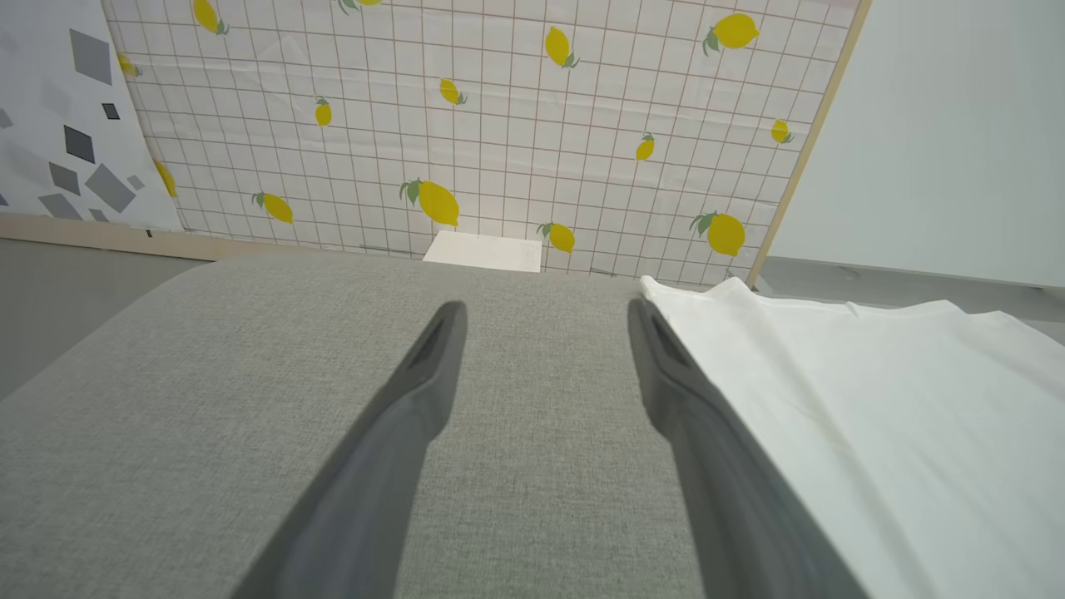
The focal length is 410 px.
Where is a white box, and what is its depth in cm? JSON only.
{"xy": [484, 250], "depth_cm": 82.1}
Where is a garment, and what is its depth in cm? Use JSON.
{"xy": [874, 399], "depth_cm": 24.4}
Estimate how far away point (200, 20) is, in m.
0.660
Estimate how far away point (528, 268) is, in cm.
76.9
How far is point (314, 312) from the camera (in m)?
0.290
